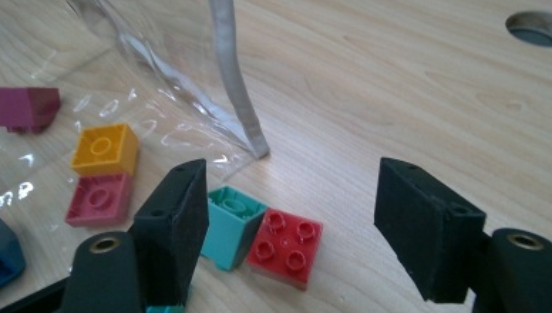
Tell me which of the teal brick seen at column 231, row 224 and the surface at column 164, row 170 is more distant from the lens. surface at column 164, row 170
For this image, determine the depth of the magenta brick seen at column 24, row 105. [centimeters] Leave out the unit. 21.9
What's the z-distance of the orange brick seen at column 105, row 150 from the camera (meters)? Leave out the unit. 0.192
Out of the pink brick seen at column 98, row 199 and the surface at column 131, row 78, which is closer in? pink brick seen at column 98, row 199
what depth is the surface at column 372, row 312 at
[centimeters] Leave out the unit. 15.3
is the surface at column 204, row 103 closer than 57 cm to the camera Yep
